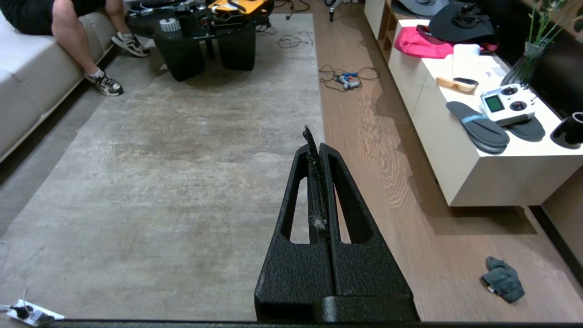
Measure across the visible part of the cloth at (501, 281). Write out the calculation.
Real span ≈ 11.7 cm
Edge pixels: (493, 293), (512, 267)
Span in the image = √((512 - 493)² + (293 - 267)²) = 32 px
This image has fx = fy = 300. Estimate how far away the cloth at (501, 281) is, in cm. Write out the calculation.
Distance = focal length · real span / span in the image = 300 · 11.7 / 32 = 109.7 cm
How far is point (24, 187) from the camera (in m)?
1.45
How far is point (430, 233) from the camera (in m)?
1.26
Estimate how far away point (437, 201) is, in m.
1.37
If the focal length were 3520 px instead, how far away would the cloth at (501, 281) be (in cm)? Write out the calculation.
Distance = focal length · real span / span in the image = 3520 · 11.7 / 32 = 1287.0 cm
